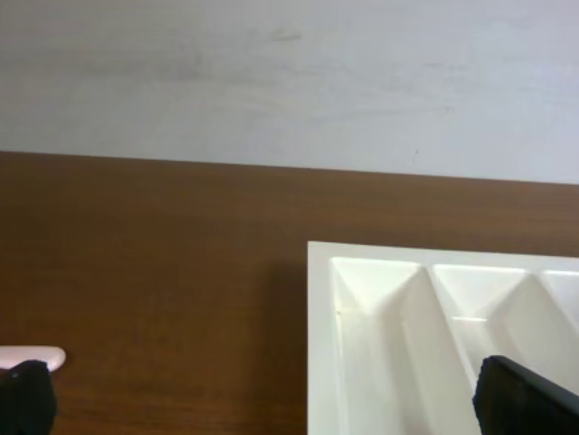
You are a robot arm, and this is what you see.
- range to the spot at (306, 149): 608 mm
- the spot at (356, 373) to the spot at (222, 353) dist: 98 mm
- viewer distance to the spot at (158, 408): 278 mm
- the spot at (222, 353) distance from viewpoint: 322 mm
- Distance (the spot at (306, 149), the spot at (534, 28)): 301 mm
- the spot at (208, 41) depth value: 547 mm
